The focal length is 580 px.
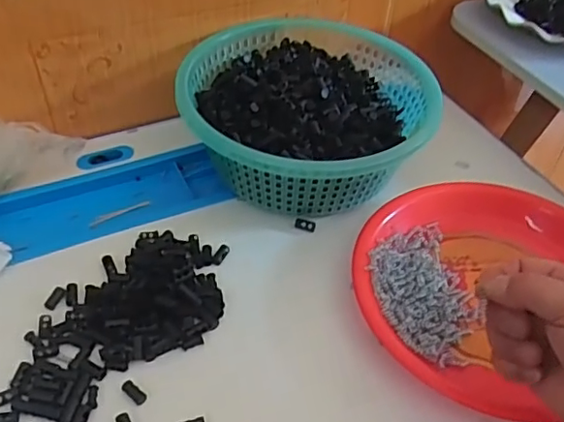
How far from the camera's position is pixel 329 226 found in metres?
0.545

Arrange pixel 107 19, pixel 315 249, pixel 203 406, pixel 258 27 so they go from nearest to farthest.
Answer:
1. pixel 203 406
2. pixel 315 249
3. pixel 107 19
4. pixel 258 27

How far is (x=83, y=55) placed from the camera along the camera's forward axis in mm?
583

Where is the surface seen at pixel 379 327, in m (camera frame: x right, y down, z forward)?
(0.074, 0.088, 0.439)

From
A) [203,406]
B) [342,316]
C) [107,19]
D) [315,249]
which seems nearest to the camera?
[203,406]

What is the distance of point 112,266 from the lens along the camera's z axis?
49.6 centimetres

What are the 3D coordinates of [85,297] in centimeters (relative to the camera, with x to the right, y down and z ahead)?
(-16.0, 7.1, 47.3)

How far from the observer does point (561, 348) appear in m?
0.332

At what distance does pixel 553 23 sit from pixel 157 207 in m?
0.523

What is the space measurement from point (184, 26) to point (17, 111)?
191 mm

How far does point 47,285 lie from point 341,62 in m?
0.384

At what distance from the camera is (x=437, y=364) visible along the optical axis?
432 millimetres

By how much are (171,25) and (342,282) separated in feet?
1.078

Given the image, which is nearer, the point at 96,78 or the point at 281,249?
the point at 281,249

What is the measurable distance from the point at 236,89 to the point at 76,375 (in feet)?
0.972

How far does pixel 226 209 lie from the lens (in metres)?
0.556

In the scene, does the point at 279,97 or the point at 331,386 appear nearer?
the point at 331,386

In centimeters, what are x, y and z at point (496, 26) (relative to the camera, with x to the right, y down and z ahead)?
(26.2, -22.5, 70.9)

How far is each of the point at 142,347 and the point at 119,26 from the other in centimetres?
33.0

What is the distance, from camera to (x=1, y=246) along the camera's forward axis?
1.640 feet

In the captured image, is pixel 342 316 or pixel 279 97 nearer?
pixel 342 316

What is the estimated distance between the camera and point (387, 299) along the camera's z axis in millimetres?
463

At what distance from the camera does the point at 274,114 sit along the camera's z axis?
21.08 inches
